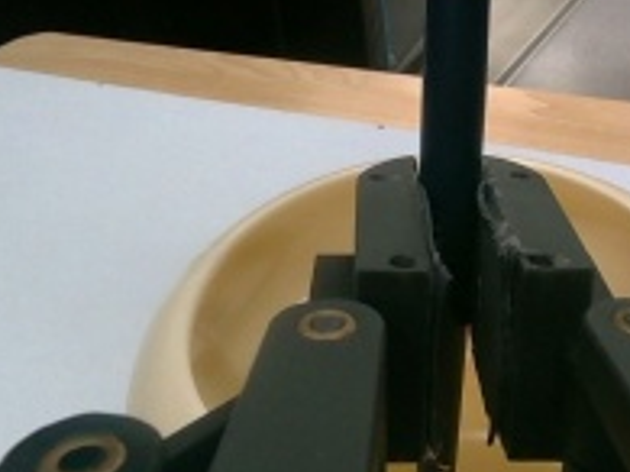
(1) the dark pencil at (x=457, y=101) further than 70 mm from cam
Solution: Yes
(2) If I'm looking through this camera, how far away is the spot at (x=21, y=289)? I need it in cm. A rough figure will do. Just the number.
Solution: 30
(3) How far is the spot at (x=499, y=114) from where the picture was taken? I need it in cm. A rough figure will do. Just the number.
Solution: 39
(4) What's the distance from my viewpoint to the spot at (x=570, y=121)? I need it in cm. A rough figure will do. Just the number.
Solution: 38
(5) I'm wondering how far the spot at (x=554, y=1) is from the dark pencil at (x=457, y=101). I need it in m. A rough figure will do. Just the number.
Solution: 2.44
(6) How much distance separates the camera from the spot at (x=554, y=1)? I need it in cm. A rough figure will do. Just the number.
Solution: 228
